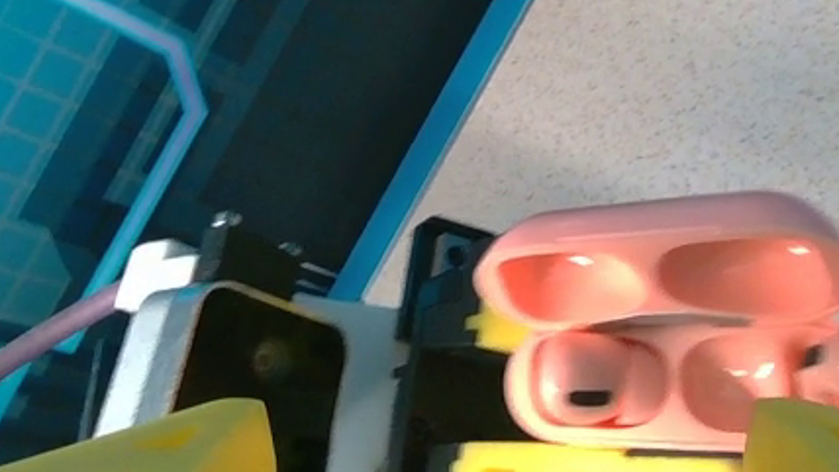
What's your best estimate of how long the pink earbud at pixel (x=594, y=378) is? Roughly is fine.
0.02 m
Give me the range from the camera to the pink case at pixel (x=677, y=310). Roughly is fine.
0.12 m
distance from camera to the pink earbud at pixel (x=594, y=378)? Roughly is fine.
0.12 m
